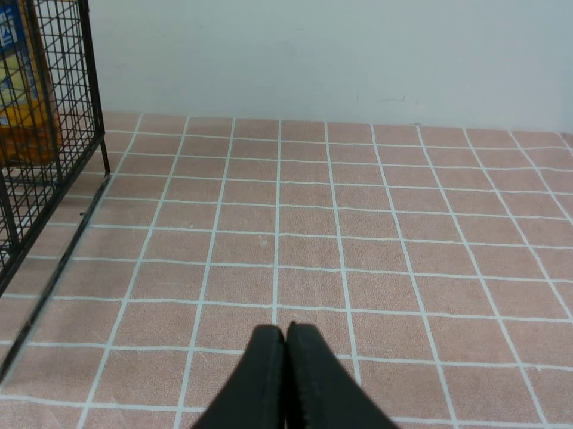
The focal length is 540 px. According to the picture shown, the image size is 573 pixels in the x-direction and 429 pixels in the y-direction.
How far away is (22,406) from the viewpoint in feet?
0.921

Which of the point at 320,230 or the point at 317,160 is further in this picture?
the point at 317,160

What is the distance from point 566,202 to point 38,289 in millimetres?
440

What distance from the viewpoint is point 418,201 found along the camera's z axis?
476 millimetres

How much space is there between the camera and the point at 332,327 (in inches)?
13.64

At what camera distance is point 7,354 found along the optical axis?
0.306m

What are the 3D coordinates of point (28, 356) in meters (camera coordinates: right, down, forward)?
(-0.149, 0.082, 0.307)

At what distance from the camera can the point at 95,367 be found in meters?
0.305

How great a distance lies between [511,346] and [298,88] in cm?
33.2

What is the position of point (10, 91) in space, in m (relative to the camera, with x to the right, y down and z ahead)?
(-0.189, -0.085, 0.369)

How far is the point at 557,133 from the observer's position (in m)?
0.607

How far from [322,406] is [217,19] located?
0.496 meters

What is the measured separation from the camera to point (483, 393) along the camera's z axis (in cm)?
31.5

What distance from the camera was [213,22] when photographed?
0.523 metres

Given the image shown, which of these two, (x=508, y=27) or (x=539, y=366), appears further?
(x=508, y=27)

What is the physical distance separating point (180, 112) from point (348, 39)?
0.621 ft

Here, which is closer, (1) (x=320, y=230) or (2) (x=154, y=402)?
(2) (x=154, y=402)

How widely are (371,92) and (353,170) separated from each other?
0.107m

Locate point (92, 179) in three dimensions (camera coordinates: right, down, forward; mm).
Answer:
(-167, -31, 464)

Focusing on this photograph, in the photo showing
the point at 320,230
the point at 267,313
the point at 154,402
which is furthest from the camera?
the point at 320,230

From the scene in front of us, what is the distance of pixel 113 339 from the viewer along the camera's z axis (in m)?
0.322

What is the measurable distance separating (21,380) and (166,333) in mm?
83

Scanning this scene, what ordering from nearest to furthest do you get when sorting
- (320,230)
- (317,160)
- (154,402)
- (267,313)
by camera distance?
(154,402) → (267,313) → (320,230) → (317,160)
